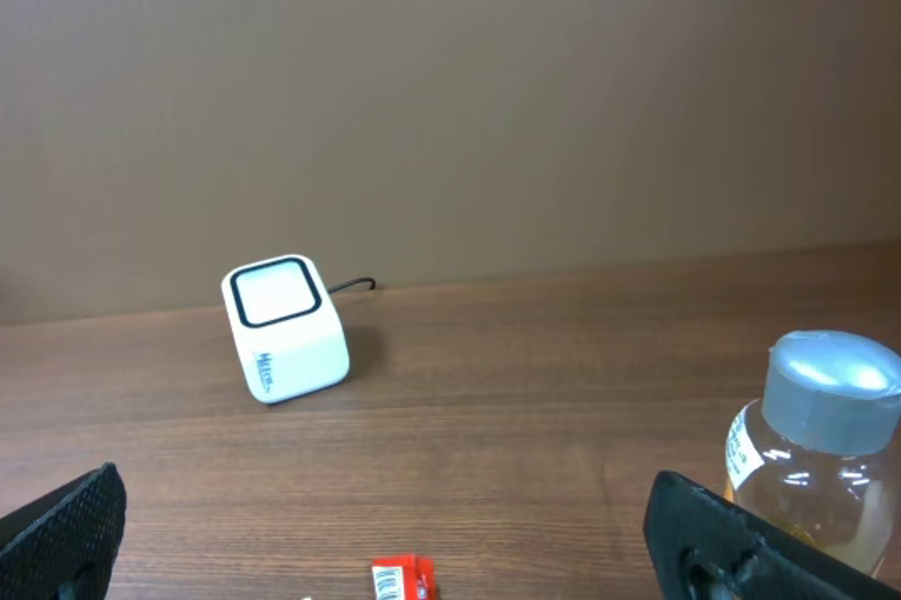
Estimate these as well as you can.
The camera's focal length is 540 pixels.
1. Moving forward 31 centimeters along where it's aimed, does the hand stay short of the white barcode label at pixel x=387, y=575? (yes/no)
no
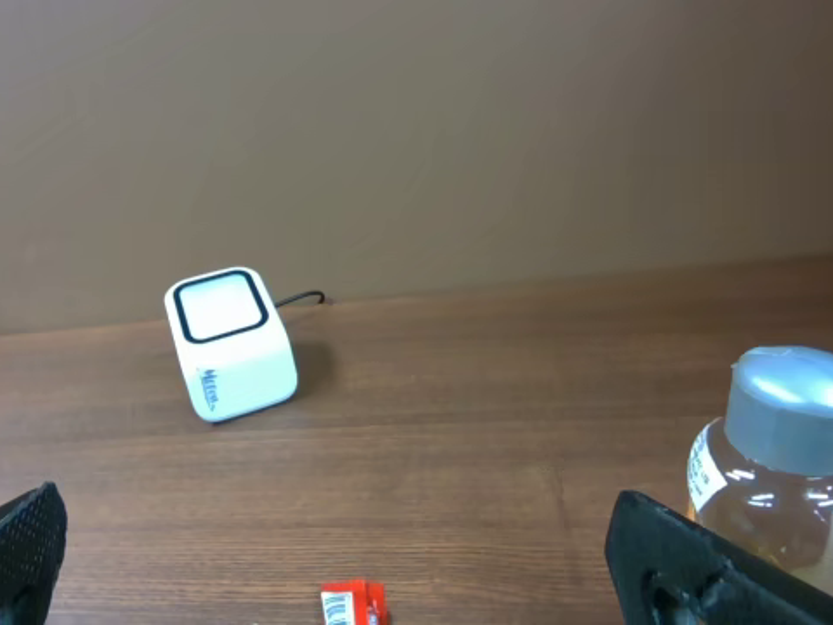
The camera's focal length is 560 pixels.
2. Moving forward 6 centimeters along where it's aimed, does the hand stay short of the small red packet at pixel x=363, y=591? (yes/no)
yes
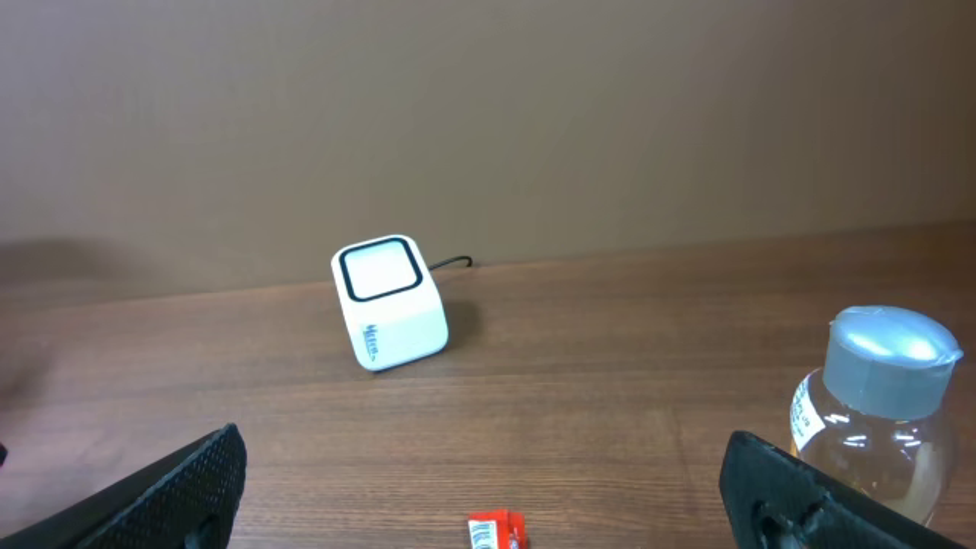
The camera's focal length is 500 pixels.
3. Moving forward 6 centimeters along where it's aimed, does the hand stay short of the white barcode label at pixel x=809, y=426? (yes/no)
yes
